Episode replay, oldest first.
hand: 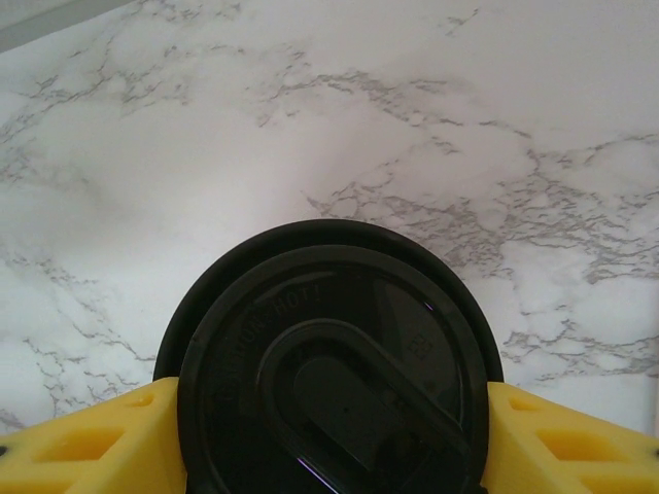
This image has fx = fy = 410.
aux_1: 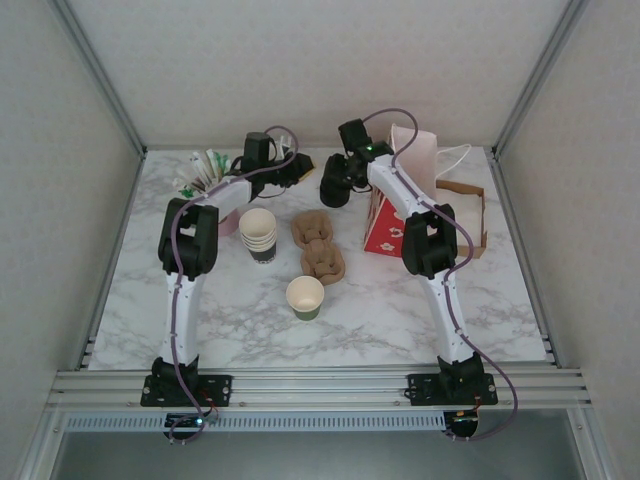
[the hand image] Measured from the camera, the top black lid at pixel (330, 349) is 9.0 cm away.
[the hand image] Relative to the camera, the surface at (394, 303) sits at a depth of 9.4 cm.
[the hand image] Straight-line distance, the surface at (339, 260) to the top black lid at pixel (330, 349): 2.0 cm.
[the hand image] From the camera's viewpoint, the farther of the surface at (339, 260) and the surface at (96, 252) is the surface at (96, 252).
